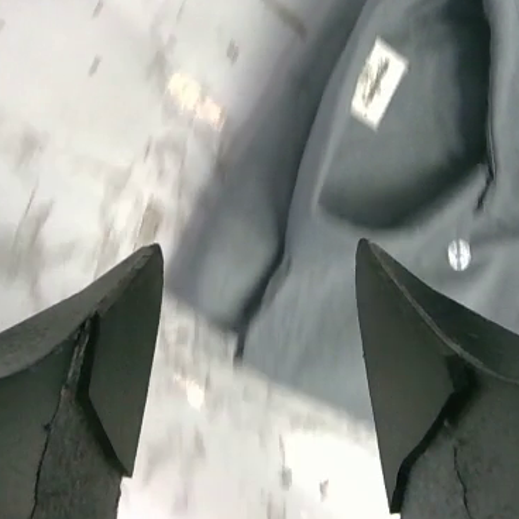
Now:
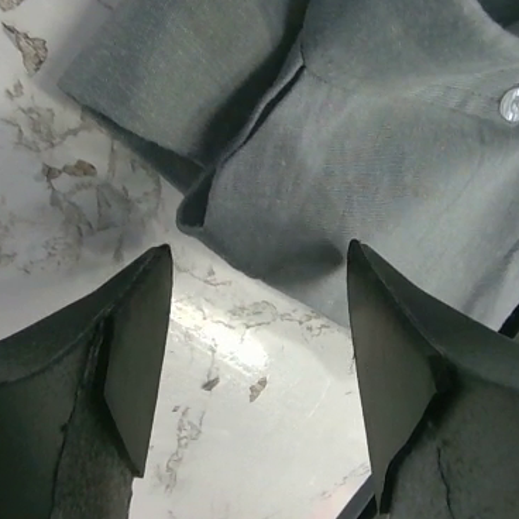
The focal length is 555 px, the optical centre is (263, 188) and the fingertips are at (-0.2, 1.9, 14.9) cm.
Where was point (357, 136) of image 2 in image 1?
[339, 297]
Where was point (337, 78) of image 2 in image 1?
[315, 264]
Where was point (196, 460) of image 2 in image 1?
out of view
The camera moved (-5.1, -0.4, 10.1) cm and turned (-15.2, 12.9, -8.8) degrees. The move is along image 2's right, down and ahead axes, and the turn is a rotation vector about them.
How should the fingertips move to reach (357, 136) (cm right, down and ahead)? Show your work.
Same point in image 1: (339, 297)
Lens distortion: small
Corrected for the turn = (339, 297) rotated by (15.2, -12.9, 8.8) degrees = (207, 149)
Parallax in x = 207 - 357 = -150 px
Pixels from centre = 207 - 263 = -56 px
Depth = (focal length * move right - pixels from centre * move ahead) / parallax = (555 * (-5.1) - (-56) * 10.1) / (-150) = (-2830.5 - (-565.6)) / (-150) = -2264.9 / (-150) = 15.1 cm
Right of the camera = (x - centre x) * depth / focal length = (357 - 263) * 15.1 / 555 = 2.6 cm
Down from the camera = (y - centre y) * depth / focal length = (136 - 188) * 15.1 / 555 = -1.4 cm
Offset = (right, down, depth) - fingertips = (2.6, -1.4, 15.1) - (-0.2, 1.9, 14.9) = (2.8, -3.3, 0.2) cm
Between the fingers? no
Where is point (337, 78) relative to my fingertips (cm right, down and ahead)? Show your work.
Same point in image 1: (315, 264)
Lens distortion: small
Corrected for the turn = (315, 264) rotated by (15.2, -12.9, 8.8) degrees = (188, 113)
Parallax in x = 188 - 337 = -149 px
Pixels from centre = 188 - 263 = -75 px
Depth = (focal length * move right - pixels from centre * move ahead) / parallax = (555 * (-5.1) - (-75) * 10.1) / (-149) = (-2830.5 - (-757.5)) / (-149) = -2073 / (-149) = 13.9 cm
Right of the camera = (x - centre x) * depth / focal length = (337 - 263) * 13.9 / 555 = 1.9 cm
Down from the camera = (y - centre y) * depth / focal length = (78 - 188) * 13.9 / 555 = -2.8 cm
Offset = (right, down, depth) - fingertips = (1.9, -2.8, 13.9) - (-0.2, 1.9, 14.9) = (2.1, -4.7, -1.0) cm
Between the fingers? no
